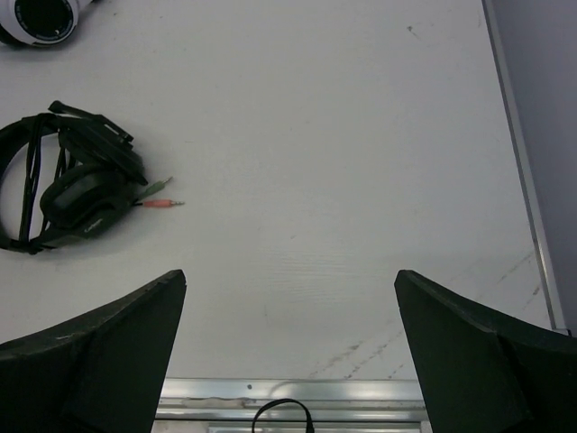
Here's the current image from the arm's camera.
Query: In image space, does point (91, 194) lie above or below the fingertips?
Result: Above.
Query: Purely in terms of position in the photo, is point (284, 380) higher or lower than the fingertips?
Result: Lower.
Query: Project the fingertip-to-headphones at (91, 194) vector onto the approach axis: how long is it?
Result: Roughly 0.172 m.
